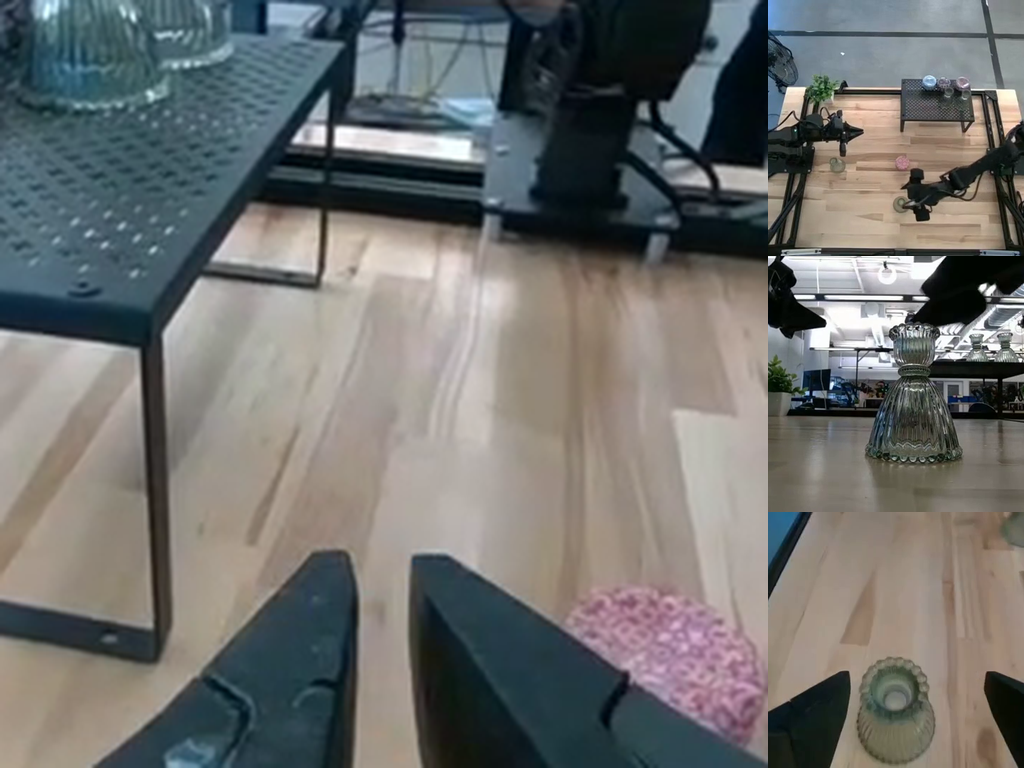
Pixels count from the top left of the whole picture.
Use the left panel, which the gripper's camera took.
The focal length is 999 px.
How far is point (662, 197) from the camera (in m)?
0.658
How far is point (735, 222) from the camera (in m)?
0.636
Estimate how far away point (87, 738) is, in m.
0.318
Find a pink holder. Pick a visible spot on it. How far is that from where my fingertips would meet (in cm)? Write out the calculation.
Where the fingertips would meet: pixel (388, 621), depth ≈ 11.0 cm
Pink holder: pixel (658, 652), depth ≈ 30.4 cm
Ahead = object depth - fingertip depth = 30.4 - 11.0 = 19.4 cm
Right of the fingertips ≈ 10.1 cm
Down from the fingertips ≈ 4.4 cm
Distance = sqrt(ahead^2 + right^2 + down^2) = sqrt(19.4^2 + 10.1^2 + 4.4^2) = 22.3 cm
